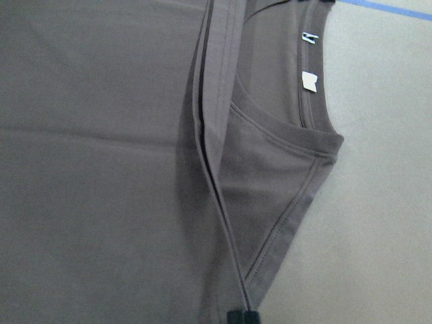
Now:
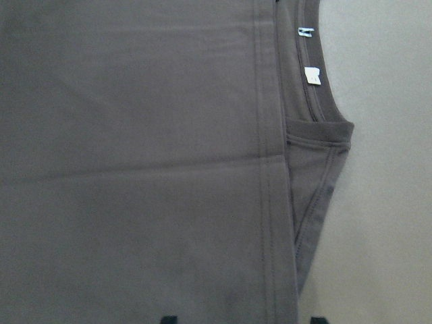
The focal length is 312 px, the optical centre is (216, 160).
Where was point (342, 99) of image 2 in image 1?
[335, 111]
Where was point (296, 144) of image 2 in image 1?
[280, 146]
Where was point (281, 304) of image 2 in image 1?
out of view
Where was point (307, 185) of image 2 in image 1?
[285, 192]
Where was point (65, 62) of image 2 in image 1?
[47, 10]
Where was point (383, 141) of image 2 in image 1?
[370, 161]
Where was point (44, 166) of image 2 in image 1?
out of view
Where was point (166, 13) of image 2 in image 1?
out of view
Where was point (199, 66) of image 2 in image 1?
[193, 46]
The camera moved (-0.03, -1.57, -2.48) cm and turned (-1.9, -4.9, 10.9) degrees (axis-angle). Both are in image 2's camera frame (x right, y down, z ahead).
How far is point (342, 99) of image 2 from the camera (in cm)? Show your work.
Match in image 1: (335, 111)
Lens distortion: small
Corrected for the turn = (335, 111) rotated by (1.9, 4.9, -10.9) degrees = (354, 73)
Shift in y = 73 - 99 = -26 px
Pixels from centre = 73 - 160 = -87 px
Depth = (focal length × move down - pixels from centre × move ahead) / shift = (312 × (-1.57) - (-87) × (-2.48)) / (-26) = (-489.84 - 215.76) / (-26) = -705.6 / (-26) = 27.1 cm
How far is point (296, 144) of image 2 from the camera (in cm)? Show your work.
Match in image 1: (280, 146)
Lens distortion: small
Corrected for the turn = (280, 146) rotated by (1.9, 4.9, -10.9) degrees = (303, 121)
Shift in y = 121 - 144 = -23 px
Pixels from centre = 121 - 160 = -39 px
Depth = (focal length × move down - pixels from centre × move ahead) / shift = (312 × (-1.57) - (-39) × (-2.48)) / (-23) = (-489.84 - 96.72) / (-23) = -586.56 / (-23) = 25.5 cm
